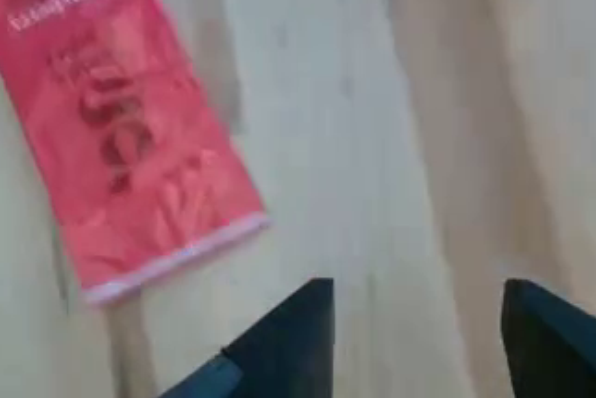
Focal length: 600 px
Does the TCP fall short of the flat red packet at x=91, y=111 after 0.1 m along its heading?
no
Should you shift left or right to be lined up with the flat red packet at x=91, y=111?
For alignment with the flat red packet at x=91, y=111, the direction of travel is left.
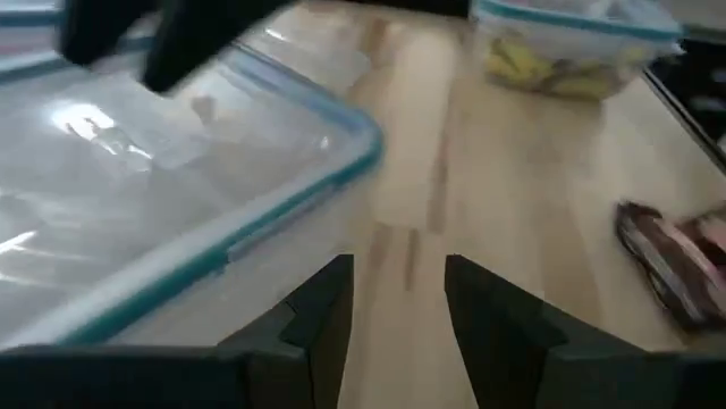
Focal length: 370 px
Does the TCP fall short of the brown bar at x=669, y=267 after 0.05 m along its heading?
yes
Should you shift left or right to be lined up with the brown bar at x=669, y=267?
For alignment with the brown bar at x=669, y=267, the direction of travel is right.
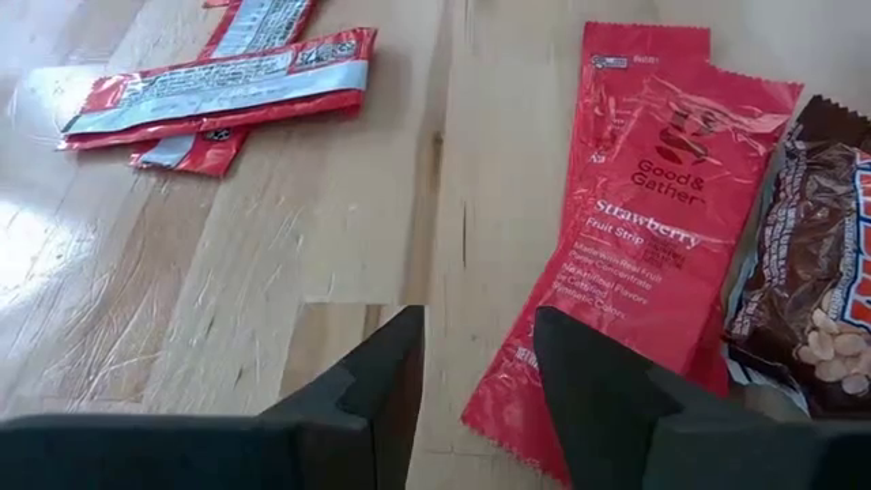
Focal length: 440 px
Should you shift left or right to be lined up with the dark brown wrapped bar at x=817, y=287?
For alignment with the dark brown wrapped bar at x=817, y=287, the direction of travel is right.
